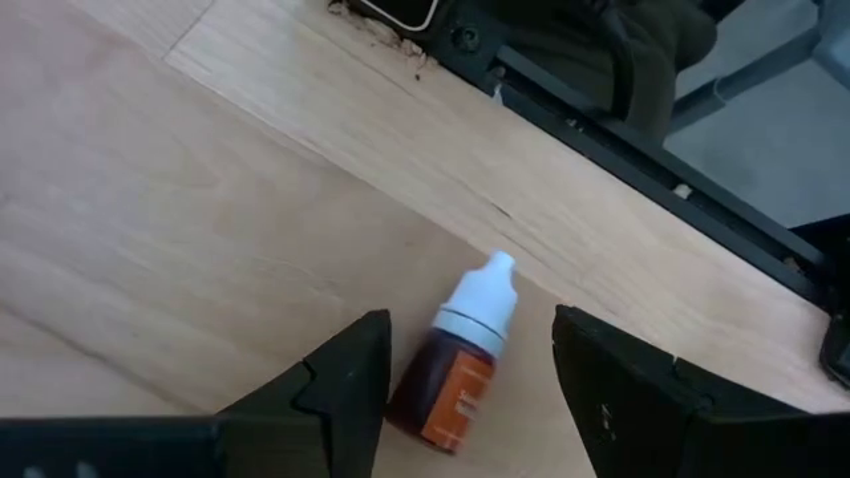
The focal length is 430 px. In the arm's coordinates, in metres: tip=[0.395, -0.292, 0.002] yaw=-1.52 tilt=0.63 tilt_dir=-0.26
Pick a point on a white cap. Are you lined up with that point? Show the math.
White cap: pixel (473, 318)
Spot straight below the gripper: (468, 318)
Error right in the picture ≈ -0.001 m
Error up in the picture ≈ -0.001 m
Picture right, in the arm's axes = (cos(yaw), sin(yaw)) = (cos(-1.52), sin(-1.52)) = (0.051, -0.999)
Picture up, in the arm's axes = (-sin(yaw), cos(yaw)) = (0.999, 0.051)
Move = error right × picture right + error up × picture up = -0.001 × (0.051, -0.999) + (-0.001) × (0.999, 0.051) = (-0.001, 0.001) m
Goal = tip + move = (0.395, -0.292) + (-0.001, 0.001) = (0.394, -0.291) m
Distance to move = √((-0.001)² + 0.001²) = 0.001 m
Lined up (within 0.02 m)? 0.001 < 0.02, so yes
